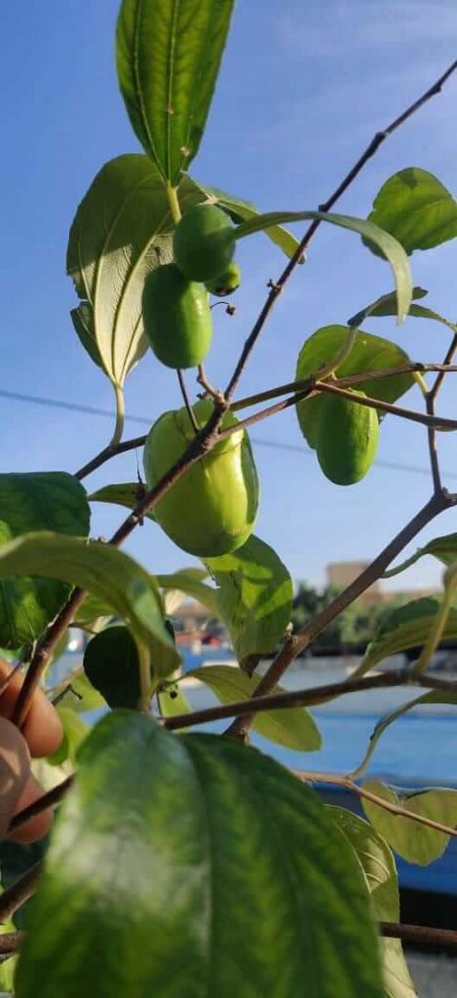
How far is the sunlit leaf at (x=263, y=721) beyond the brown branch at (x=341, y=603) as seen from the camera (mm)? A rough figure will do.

roughly 52 millimetres

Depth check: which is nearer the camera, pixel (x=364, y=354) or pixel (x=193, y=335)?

pixel (x=193, y=335)

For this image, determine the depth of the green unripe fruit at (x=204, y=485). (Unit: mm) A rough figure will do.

roughly 336 millimetres

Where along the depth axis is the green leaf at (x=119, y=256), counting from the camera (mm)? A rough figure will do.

roughly 373 millimetres

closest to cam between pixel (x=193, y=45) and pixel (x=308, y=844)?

pixel (x=308, y=844)

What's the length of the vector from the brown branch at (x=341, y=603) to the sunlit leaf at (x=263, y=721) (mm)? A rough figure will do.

roughly 68 millimetres

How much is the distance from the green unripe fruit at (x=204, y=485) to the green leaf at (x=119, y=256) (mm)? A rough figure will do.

roughly 80 millimetres

